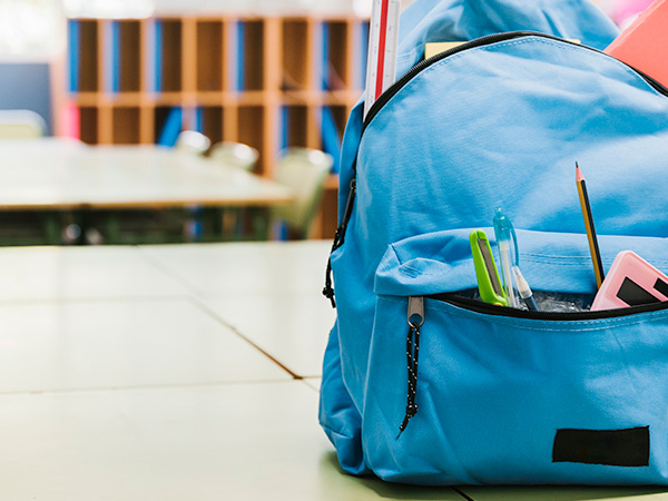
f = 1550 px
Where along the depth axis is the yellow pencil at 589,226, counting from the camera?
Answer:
125 centimeters
